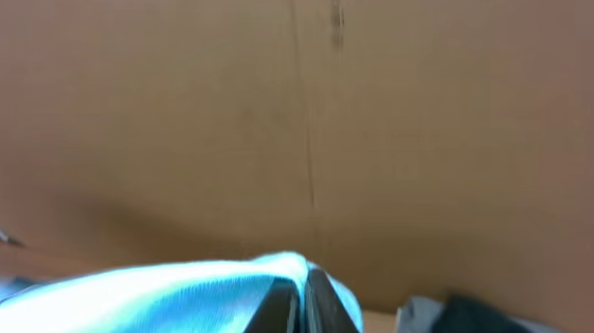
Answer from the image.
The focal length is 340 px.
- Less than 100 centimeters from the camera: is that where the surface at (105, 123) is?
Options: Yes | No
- Yes
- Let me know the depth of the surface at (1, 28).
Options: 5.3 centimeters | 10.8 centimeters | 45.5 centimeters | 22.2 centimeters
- 45.5 centimeters
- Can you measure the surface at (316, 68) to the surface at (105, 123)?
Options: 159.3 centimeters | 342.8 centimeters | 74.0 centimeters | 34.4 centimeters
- 34.4 centimeters
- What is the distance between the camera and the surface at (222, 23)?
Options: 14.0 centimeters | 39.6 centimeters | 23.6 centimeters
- 39.6 centimeters
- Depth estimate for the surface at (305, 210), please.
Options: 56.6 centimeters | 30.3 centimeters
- 56.6 centimeters
